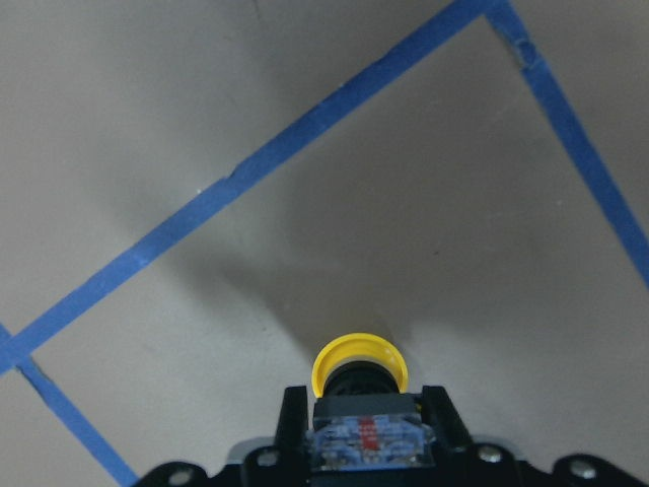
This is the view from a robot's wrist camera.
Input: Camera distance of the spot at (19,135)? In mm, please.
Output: 186 mm.
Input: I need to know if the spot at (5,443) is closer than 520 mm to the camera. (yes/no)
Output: Yes.
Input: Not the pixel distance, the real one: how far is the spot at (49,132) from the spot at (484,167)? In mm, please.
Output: 174 mm.
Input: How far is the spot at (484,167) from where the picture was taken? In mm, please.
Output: 190 mm.
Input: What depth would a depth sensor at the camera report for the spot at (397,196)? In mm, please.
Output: 192 mm.
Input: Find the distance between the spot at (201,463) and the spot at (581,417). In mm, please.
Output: 175 mm.
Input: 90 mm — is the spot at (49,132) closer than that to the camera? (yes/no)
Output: No.
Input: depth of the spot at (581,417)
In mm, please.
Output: 213 mm.
